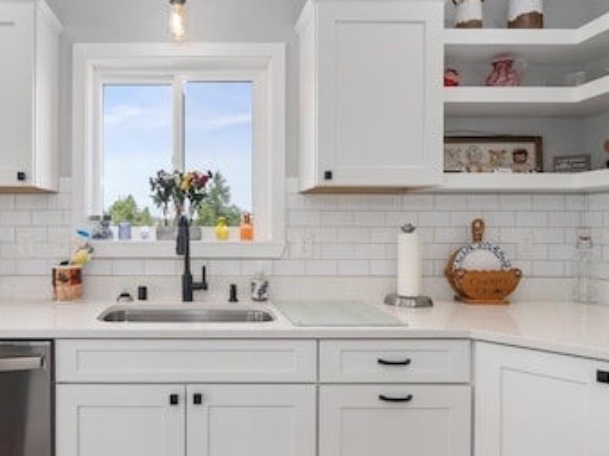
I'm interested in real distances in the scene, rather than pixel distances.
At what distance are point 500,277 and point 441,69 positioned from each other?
95cm

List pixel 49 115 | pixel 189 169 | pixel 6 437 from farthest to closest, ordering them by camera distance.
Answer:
pixel 189 169
pixel 49 115
pixel 6 437

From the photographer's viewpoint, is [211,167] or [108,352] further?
[211,167]

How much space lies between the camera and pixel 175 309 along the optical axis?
224 centimetres

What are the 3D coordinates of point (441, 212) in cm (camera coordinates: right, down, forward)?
(62, -8, 259)

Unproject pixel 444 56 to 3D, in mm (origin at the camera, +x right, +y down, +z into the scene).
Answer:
(612, -793, 2465)

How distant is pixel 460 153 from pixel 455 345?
103 cm

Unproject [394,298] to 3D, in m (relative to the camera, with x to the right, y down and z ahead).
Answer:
(0.37, 0.32, 2.40)

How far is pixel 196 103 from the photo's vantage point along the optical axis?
2.49m

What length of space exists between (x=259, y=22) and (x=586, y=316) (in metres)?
1.86

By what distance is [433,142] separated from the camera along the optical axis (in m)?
2.20

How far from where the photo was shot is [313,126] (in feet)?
6.99

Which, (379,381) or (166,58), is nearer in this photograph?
(379,381)

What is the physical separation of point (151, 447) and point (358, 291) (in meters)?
1.20

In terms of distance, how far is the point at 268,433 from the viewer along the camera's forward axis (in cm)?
179

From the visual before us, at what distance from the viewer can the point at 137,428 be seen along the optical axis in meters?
1.70

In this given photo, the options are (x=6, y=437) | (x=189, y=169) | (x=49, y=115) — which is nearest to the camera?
(x=6, y=437)

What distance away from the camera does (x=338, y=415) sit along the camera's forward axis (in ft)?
6.04

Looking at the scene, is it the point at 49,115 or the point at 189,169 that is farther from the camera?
the point at 189,169

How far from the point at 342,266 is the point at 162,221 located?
2.97 ft

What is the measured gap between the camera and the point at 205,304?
232 cm

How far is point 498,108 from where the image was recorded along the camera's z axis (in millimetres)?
2494

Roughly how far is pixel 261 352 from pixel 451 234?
1239mm
